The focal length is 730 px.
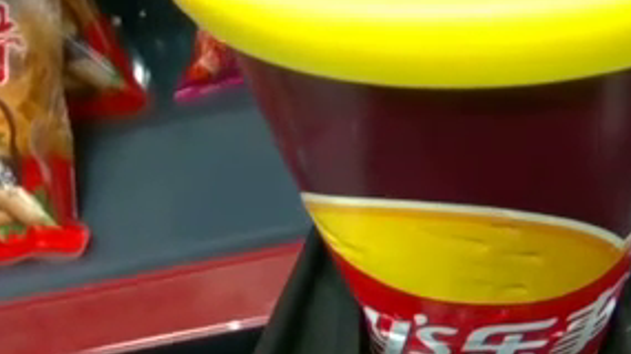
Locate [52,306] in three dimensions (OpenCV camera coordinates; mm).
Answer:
(-137, 70, 397)

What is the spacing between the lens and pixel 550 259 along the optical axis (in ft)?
0.23

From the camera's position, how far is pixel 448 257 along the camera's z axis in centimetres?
7.0

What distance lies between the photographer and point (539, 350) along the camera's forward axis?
0.08 m

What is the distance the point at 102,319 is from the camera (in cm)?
39.4

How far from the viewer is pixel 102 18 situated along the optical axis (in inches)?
21.56

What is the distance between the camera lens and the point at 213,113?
0.50 meters

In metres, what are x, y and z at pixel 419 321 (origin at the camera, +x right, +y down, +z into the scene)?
(0.012, 0.017, 0.080)

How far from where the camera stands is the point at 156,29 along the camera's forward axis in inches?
23.80

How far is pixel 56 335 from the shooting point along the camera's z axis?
40.0cm

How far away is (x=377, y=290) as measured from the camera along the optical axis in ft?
0.26
